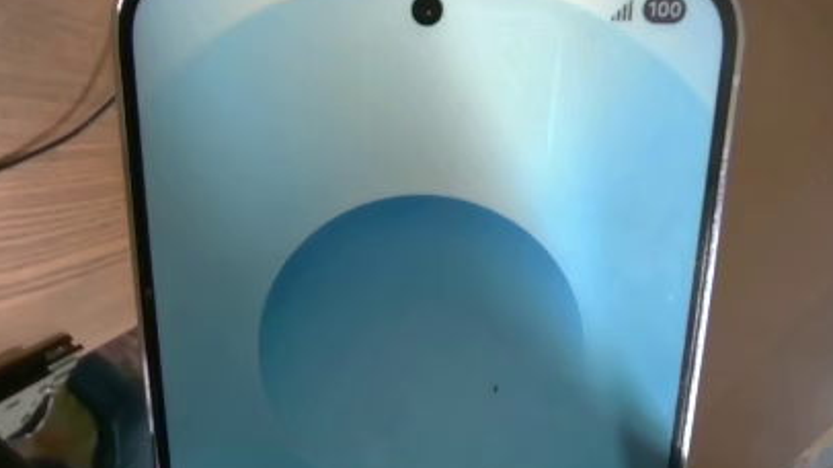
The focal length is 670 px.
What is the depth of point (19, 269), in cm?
44.9
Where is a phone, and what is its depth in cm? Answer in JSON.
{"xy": [427, 130], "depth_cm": 7.8}
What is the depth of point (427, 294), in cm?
8.4
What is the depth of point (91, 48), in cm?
35.4
